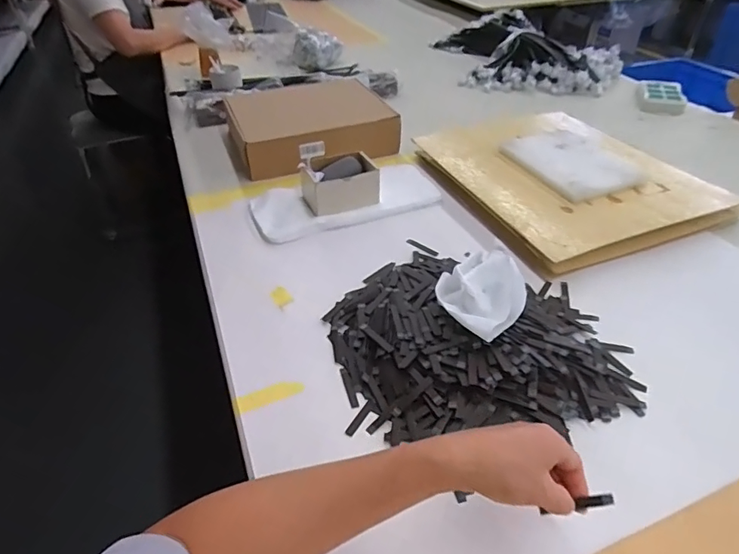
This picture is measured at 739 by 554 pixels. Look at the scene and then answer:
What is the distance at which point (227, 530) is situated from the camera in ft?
1.10

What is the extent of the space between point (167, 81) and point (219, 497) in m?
1.41

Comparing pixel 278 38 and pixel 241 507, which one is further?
pixel 278 38

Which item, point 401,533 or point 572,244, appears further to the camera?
point 572,244

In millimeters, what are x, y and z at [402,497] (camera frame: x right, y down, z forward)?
(25, 164, 359)

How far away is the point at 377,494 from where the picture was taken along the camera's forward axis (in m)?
0.35

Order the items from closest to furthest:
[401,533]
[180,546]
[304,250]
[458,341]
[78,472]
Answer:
1. [180,546]
2. [401,533]
3. [458,341]
4. [304,250]
5. [78,472]

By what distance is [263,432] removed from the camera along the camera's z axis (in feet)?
2.46

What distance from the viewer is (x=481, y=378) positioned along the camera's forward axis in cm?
53.9

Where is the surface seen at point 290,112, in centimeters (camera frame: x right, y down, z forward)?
(-16.8, -34.9, 101.7)

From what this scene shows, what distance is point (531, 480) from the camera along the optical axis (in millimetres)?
361

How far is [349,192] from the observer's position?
2.719ft

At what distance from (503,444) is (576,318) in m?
0.34

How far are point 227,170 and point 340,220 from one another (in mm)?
301

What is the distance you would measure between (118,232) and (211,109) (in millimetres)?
1139

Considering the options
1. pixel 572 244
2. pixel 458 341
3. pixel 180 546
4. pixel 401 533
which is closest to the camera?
pixel 180 546

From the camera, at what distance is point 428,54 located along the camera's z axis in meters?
1.58

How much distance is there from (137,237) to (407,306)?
1.77 m

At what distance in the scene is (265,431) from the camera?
0.75 meters

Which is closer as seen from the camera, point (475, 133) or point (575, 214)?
point (575, 214)

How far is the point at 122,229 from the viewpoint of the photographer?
200.0 centimetres

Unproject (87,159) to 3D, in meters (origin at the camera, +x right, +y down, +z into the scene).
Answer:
(-1.069, -0.444, 1.812)

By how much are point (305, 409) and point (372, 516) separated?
43.8 centimetres
